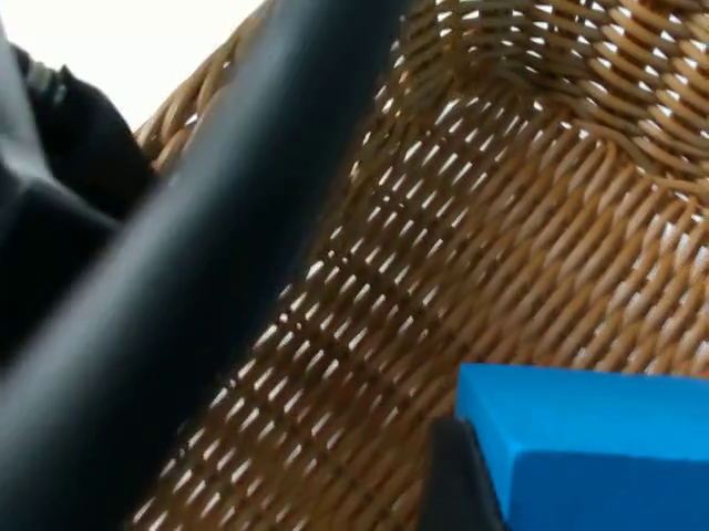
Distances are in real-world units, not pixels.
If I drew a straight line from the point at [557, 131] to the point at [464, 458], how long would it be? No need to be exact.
7 in
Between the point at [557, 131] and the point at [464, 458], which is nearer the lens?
the point at [464, 458]
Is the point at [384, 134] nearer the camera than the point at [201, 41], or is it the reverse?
the point at [384, 134]
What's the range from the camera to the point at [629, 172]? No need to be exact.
10 in
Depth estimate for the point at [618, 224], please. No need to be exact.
9 in
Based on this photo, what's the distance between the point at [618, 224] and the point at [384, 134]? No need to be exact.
4 in
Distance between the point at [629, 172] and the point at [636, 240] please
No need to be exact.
1 in
